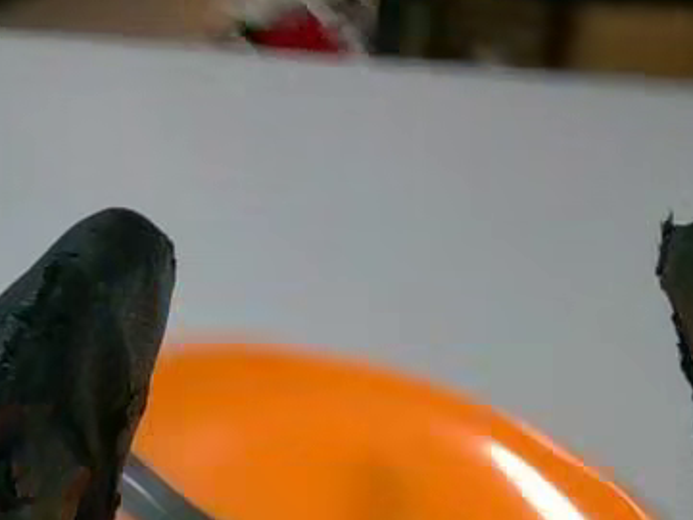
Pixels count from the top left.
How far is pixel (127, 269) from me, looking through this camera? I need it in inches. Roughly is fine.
The depth is 3 in.
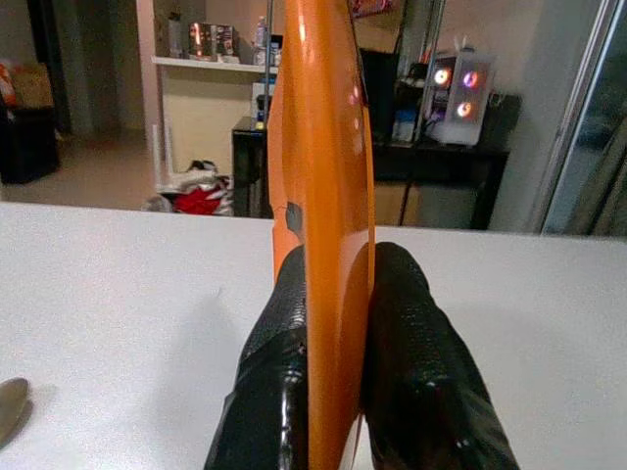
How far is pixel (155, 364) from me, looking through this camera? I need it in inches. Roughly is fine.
The depth is 14 in.
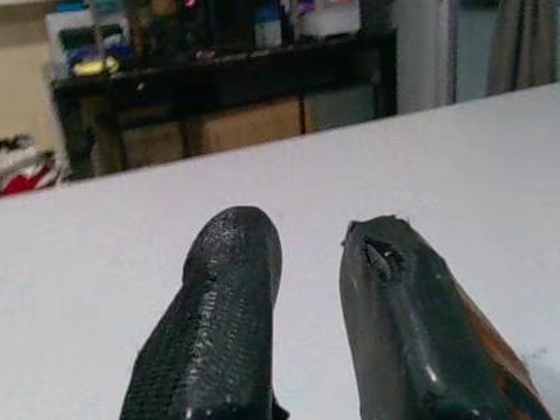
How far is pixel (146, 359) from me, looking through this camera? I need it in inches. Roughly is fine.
The depth is 3 in.
